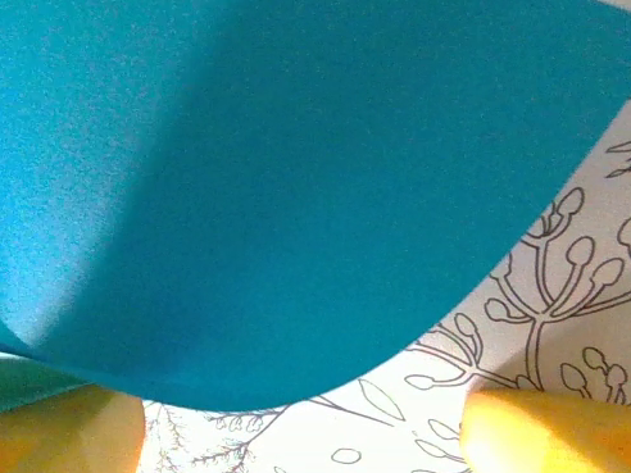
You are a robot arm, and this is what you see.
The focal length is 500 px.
Operator: From this vantage point, how far off is the surface at (530,21)? Use centimeters. Reply in plain English.
Robot: It's roughly 6.2 centimeters from the lens.
Operator: Depth reading at the surface at (362,314)? Use centimeters. Reply in plain English.
Robot: Depth: 8.7 centimeters.
Operator: Is the surface at (443,282) out past 5.3 centimeters from the camera?
Robot: Yes
Operator: What depth would a depth sensor at the camera report for the surface at (597,241)? Use centimeters. Reply in plain English.
Robot: Maybe 7.3 centimeters.
